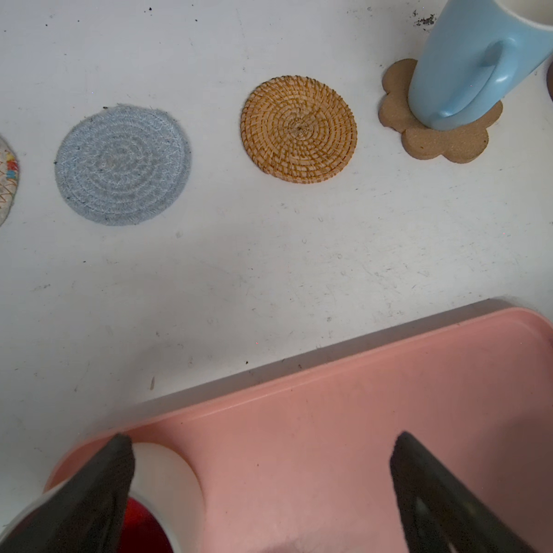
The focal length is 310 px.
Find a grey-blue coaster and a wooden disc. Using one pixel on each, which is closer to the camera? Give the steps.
Grey-blue coaster: pixel (125, 154), depth: about 25.8 cm
Wooden disc: pixel (297, 120), depth: about 28.5 cm
Depths: 25.8 < 28.5
Answer: grey-blue coaster
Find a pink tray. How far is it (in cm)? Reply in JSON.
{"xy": [284, 448], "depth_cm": 21.4}
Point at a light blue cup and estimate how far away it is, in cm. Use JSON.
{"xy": [493, 39], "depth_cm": 20.4}
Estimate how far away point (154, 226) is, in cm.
25.1
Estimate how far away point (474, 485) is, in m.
0.219
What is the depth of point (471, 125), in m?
0.300
